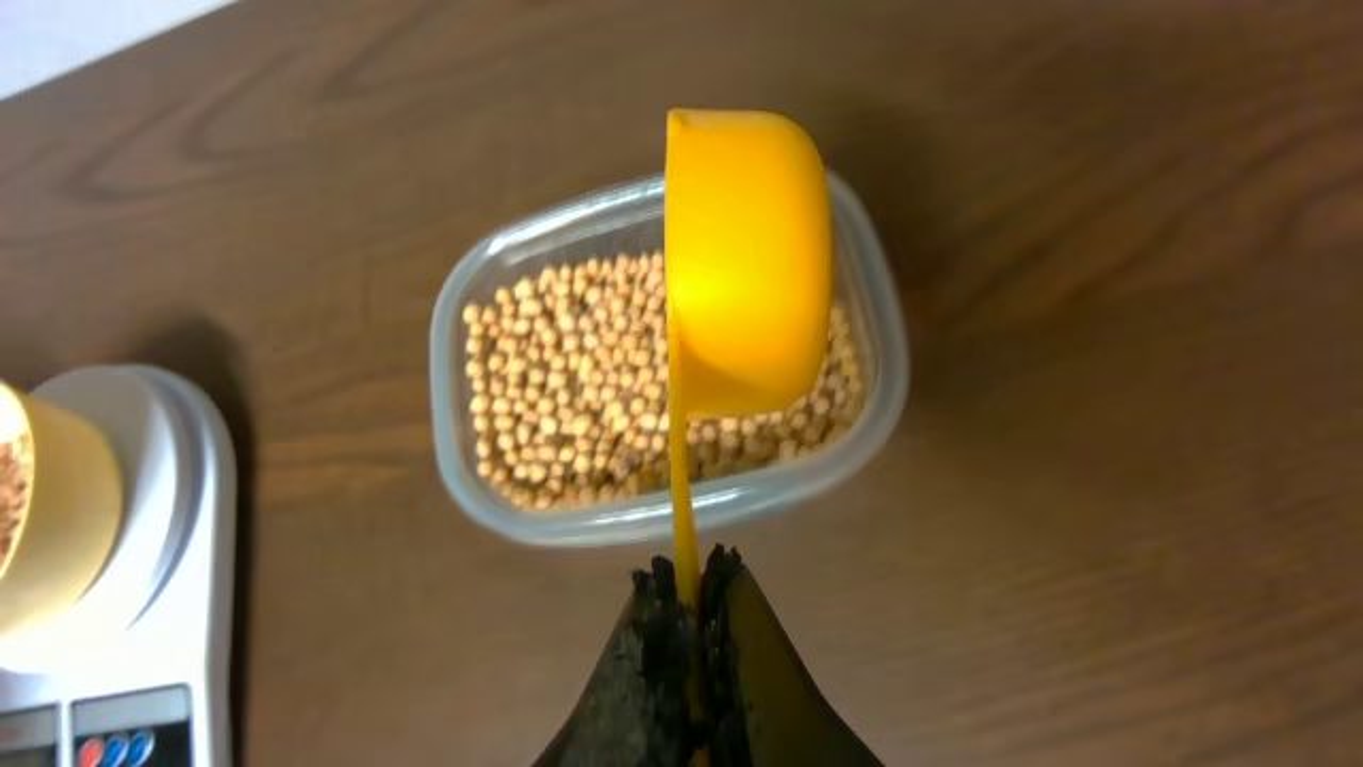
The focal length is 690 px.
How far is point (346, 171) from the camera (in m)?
0.388
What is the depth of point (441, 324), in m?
0.254
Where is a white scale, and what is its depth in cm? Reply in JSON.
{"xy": [111, 672], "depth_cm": 30.9}
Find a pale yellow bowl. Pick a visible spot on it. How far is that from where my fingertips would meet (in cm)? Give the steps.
Where the fingertips would meet: at (673, 634), depth ≈ 9.5 cm
Pale yellow bowl: at (73, 514), depth ≈ 28.1 cm
Ahead = object depth − fingertip depth = 28.1 − 9.5 = 18.6 cm
Right of the fingertips ≈ -24.7 cm
Down from the fingertips ≈ 2.0 cm
Total distance = √(ahead² + right² + down²) = √(18.6² + (-24.7)² + 2.0²) = 31.0 cm
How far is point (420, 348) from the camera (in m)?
0.342
